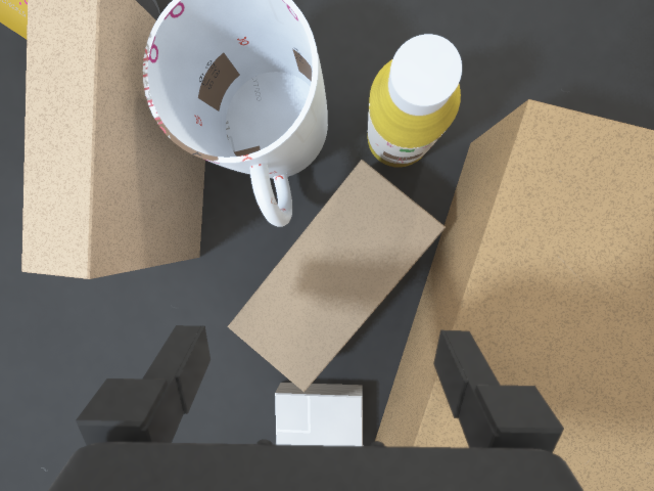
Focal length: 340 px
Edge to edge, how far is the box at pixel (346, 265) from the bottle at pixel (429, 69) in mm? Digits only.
14

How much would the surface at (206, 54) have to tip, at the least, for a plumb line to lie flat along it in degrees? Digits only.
3

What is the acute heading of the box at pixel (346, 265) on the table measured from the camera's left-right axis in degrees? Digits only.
51

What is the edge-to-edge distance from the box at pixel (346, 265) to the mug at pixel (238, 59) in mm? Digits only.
11

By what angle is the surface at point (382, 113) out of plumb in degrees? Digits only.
27

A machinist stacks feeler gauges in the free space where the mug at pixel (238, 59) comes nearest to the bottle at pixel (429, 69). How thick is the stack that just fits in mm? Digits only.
26

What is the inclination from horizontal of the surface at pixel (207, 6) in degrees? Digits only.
89

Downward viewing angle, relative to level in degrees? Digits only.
83

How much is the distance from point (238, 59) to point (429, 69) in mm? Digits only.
145

